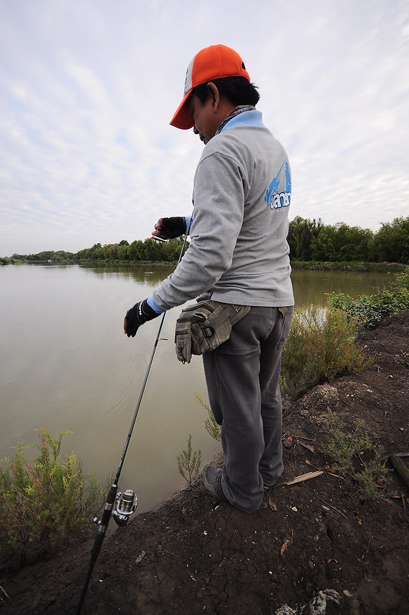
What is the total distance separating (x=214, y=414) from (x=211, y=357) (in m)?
0.39

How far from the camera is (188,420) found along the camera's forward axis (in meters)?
3.42

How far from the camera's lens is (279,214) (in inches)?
54.3

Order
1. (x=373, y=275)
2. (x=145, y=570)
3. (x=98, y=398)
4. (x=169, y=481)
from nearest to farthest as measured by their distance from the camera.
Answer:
(x=145, y=570)
(x=169, y=481)
(x=98, y=398)
(x=373, y=275)

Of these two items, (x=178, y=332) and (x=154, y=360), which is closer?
(x=178, y=332)

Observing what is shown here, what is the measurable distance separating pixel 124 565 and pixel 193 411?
2.23 metres

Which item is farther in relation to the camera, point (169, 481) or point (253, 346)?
point (169, 481)

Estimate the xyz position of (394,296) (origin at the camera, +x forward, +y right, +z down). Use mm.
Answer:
(6871, 4850, -288)

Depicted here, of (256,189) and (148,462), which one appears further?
(148,462)

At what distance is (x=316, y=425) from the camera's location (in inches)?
94.0

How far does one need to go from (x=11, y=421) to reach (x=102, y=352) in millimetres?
2468

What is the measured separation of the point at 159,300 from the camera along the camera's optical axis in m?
1.30

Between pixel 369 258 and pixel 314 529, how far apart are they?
39.8 meters

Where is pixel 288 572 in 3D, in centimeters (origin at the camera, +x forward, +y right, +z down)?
(135, 42, 133)

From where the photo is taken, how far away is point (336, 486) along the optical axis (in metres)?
1.81

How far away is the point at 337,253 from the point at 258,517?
43090mm

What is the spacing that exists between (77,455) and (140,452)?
0.65 metres

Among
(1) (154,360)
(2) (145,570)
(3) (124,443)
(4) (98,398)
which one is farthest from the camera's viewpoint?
(1) (154,360)

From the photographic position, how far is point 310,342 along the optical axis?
352 cm

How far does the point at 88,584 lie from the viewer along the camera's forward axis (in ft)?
4.19

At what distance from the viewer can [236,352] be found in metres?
1.31

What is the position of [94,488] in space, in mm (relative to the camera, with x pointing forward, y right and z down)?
(2207, -907, 1485)

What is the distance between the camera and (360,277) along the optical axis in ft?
67.7
